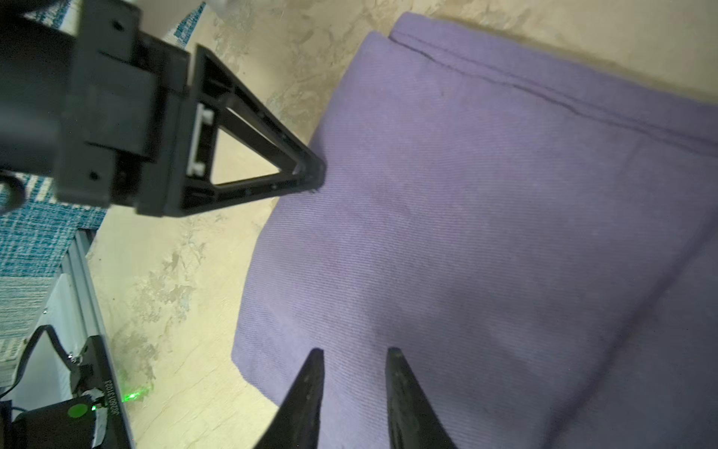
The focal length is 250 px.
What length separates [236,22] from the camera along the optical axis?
1.037 ft

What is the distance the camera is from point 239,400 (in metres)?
0.212

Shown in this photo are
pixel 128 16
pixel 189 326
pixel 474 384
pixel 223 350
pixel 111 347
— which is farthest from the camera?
pixel 111 347

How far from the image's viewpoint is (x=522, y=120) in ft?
0.418

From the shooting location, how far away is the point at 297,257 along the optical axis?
0.153 metres

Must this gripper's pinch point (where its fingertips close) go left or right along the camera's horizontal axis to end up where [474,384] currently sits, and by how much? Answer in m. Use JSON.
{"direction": "right", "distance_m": 0.055}

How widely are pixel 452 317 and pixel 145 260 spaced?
1.240 ft

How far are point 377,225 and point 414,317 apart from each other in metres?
0.048

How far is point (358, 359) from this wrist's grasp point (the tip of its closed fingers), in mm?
43

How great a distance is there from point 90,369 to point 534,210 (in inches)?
20.07

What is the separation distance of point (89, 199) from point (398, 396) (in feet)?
0.422

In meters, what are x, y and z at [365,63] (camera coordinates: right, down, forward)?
(0.007, -0.095, 0.161)

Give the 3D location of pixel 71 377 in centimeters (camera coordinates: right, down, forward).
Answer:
(-37.2, 19.0, 33.0)

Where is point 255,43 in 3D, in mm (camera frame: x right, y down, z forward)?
(-114, -190, 288)

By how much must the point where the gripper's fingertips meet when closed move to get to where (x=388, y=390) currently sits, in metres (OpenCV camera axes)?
(0.011, 0.005, -0.005)

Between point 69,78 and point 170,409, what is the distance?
29.0 cm

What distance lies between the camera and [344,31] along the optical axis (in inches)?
8.83

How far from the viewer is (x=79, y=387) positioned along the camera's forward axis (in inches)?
12.51

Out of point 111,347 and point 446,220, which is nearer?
point 446,220

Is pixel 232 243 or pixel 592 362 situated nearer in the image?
pixel 592 362

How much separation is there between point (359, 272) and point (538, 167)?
0.100m

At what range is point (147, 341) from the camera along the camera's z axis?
0.959 ft

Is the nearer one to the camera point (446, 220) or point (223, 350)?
point (446, 220)

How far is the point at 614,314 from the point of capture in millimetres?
106

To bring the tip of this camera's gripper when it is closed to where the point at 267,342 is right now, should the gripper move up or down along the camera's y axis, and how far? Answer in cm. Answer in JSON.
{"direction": "down", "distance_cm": 2.2}

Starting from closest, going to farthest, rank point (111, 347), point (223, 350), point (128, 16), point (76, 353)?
point (128, 16) < point (223, 350) < point (111, 347) < point (76, 353)

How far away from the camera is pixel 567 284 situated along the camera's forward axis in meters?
0.111
